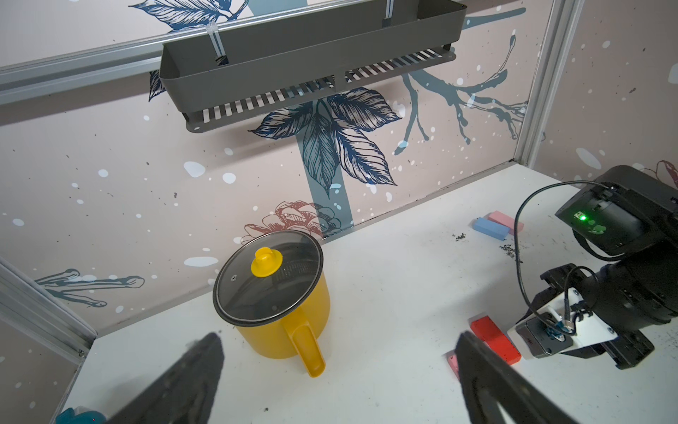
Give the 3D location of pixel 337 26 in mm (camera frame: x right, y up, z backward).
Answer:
(0, 269, -379)

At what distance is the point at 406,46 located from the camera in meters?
0.32

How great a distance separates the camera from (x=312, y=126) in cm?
49.4

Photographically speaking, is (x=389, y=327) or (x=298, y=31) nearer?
(x=298, y=31)

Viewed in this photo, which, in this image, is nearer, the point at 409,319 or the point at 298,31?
the point at 298,31

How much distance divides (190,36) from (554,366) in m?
0.64

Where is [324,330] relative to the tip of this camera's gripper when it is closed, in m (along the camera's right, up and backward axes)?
(-0.022, -0.150, -0.317)

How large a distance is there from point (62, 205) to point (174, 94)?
0.34m

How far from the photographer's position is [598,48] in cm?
51.2

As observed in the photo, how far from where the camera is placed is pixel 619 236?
0.22 meters

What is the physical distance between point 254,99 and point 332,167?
0.28m

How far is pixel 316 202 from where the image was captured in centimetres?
57.7

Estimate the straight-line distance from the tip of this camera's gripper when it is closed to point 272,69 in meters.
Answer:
0.28

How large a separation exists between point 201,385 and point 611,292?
0.36 metres

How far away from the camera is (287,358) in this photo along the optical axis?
0.39 meters

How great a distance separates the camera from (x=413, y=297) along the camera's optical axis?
43.1cm

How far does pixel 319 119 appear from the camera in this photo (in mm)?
493

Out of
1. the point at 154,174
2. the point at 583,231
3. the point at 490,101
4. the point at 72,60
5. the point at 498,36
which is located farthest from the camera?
the point at 490,101

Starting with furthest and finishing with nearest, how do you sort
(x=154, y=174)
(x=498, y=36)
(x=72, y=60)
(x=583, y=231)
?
(x=498, y=36) > (x=154, y=174) > (x=72, y=60) > (x=583, y=231)

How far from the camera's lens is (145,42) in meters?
0.32

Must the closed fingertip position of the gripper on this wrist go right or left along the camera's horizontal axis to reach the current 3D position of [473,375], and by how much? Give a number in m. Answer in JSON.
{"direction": "right", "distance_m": 0.048}

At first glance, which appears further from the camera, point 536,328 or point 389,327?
point 389,327

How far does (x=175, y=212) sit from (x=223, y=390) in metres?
0.31

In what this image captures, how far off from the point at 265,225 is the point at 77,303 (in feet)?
1.28

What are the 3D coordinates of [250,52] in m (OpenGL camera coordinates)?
(-0.129, 0.215, -0.354)

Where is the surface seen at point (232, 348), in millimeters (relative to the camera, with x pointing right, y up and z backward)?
(-183, -231, -416)

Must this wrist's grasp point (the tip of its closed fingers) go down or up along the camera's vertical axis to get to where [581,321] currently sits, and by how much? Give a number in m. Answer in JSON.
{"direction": "down", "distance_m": 0.062}
